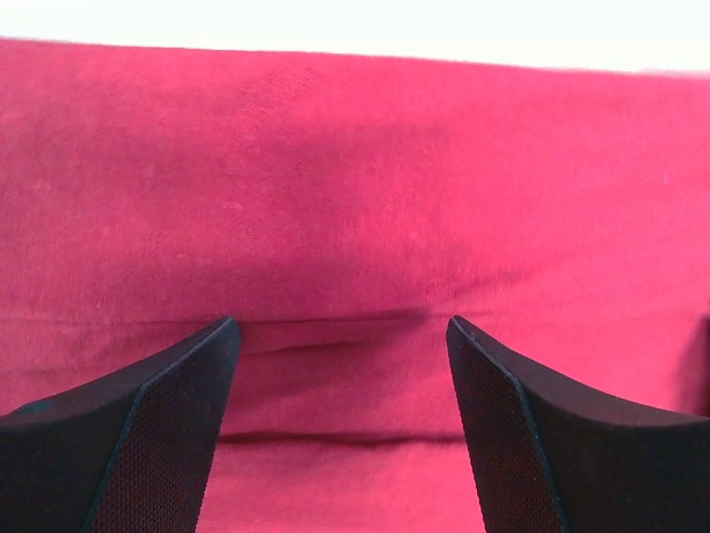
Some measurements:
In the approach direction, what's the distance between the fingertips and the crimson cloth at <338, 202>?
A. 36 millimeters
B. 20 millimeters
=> A
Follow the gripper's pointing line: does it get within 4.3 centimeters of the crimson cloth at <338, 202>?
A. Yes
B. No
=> A
